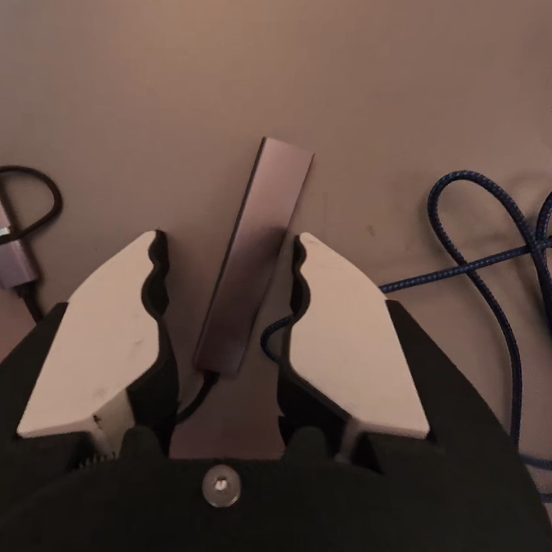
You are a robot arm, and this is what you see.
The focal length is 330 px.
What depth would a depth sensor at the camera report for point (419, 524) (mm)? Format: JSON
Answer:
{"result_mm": 51}
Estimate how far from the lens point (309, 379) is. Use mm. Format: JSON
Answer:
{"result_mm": 73}
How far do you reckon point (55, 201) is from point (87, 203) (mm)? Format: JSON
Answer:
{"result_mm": 12}
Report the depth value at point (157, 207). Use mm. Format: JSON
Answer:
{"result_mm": 134}
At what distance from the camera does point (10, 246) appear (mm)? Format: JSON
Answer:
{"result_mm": 122}
